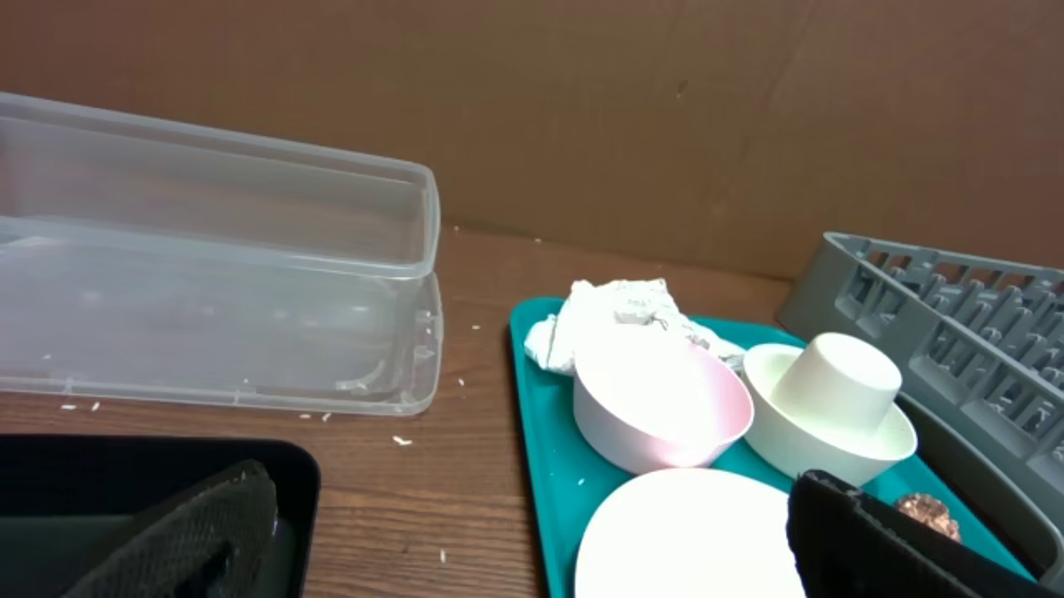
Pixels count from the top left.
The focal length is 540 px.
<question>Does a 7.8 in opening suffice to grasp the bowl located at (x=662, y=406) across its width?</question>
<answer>yes</answer>
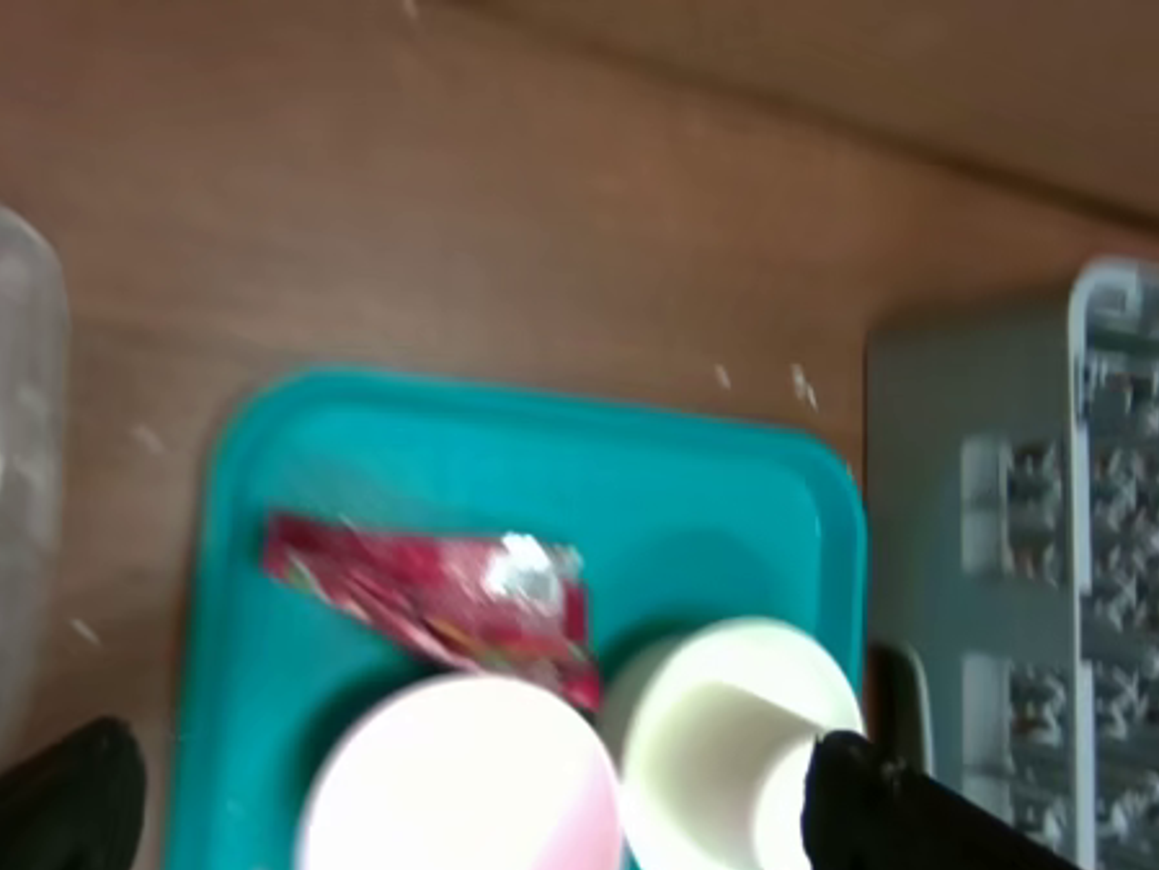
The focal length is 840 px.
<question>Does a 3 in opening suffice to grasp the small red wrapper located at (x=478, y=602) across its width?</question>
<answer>yes</answer>
